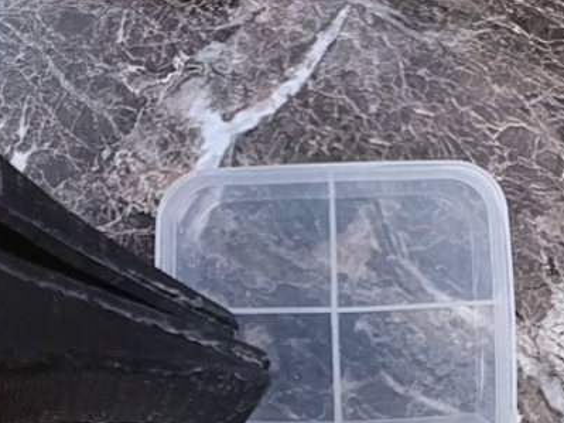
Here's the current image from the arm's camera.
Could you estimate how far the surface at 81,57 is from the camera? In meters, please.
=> 0.123 meters
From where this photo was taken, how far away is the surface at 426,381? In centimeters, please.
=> 9.6 centimeters
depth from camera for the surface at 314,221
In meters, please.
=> 0.104 meters
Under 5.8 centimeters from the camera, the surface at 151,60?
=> No
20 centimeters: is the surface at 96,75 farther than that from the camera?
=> No
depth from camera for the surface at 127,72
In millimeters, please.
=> 120 millimeters
